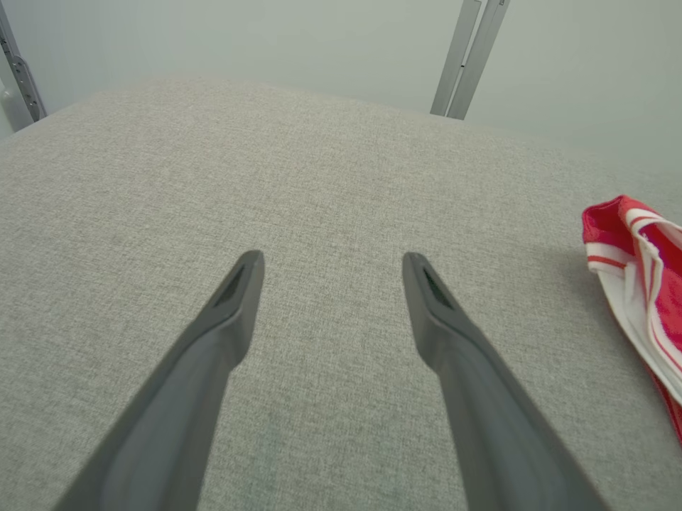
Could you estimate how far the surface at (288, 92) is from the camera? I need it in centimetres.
40.3cm
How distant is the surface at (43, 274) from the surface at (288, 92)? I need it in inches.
12.6in
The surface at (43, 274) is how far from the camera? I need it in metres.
0.184m
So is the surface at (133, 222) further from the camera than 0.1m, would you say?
yes
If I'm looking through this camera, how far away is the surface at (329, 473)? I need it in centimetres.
14.6cm
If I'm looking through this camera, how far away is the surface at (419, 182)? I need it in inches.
11.3in
